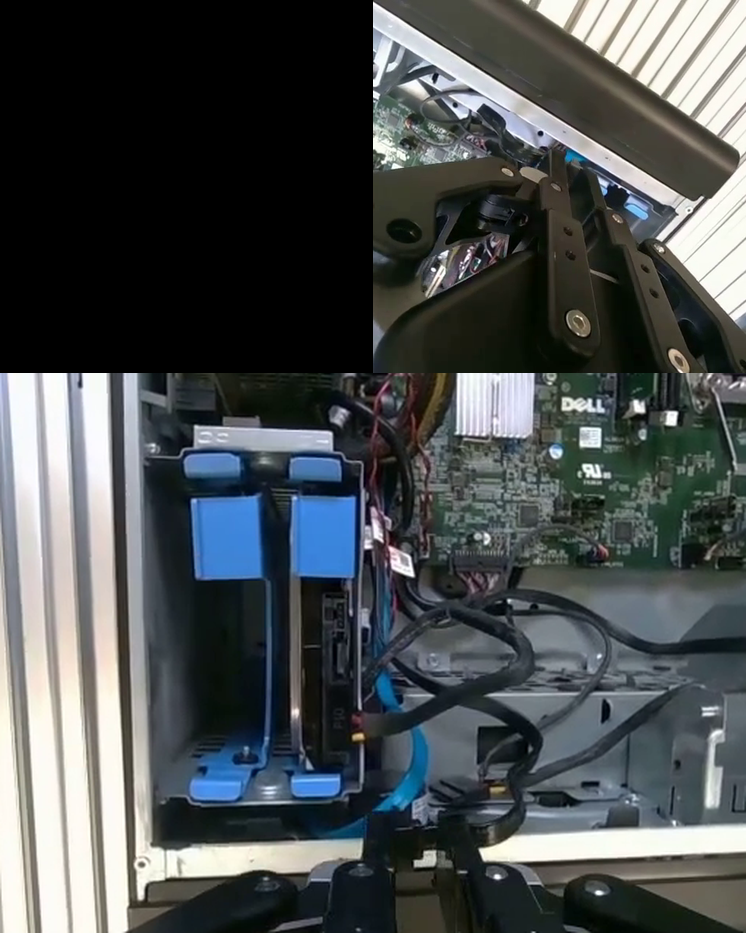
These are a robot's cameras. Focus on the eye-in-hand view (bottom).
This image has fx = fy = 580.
How far is the spot at pixel (540, 794) to the disk seen at (335, 660) in cm? Round it. Answer in JSON.
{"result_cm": 12}
Which is farther away in this picture, the spot at pixel (317, 635) or the spot at pixel (48, 508)? Answer in JSON.
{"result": "spot at pixel (48, 508)"}
So how far away from us is the disk seen at (335, 660) in this picture in cm? Round it. Answer in JSON.
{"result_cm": 20}
how far between the spot at pixel (484, 389) and the spot at pixel (326, 688)
Use cm. Round it. Answer in JSON.
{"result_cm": 21}
From the camera, how far is the spot at pixel (603, 431) in cm? Round it. Answer in JSON.
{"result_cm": 33}
Camera-to-spot at pixel (484, 389) range in cm? Round it. Answer in JSON.
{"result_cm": 32}
need distance the spot at pixel (544, 605) to the spot at pixel (603, 431)
Use cm. Round it. Answer in JSON.
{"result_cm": 10}
